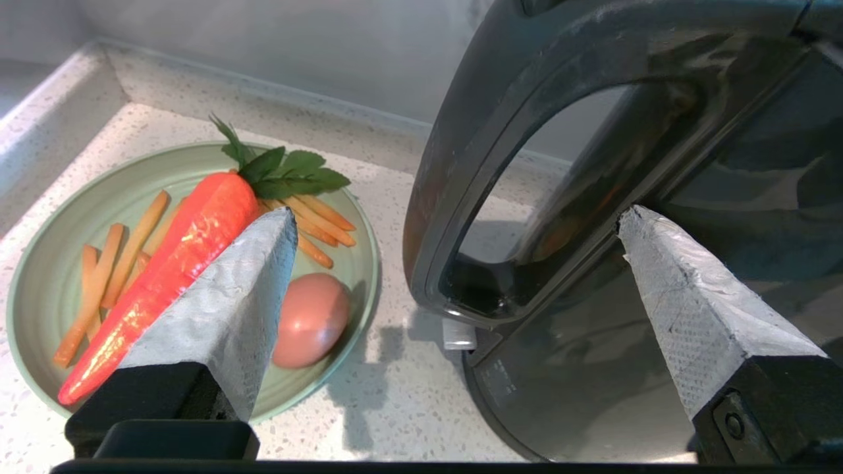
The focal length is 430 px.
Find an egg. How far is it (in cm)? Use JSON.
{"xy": [309, 319], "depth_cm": 24.2}
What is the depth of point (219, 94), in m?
0.336
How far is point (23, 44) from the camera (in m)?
0.280
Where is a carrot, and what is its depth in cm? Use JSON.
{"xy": [191, 243], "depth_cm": 24.7}
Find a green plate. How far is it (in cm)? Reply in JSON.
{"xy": [60, 223], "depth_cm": 26.5}
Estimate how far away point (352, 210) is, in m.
0.309
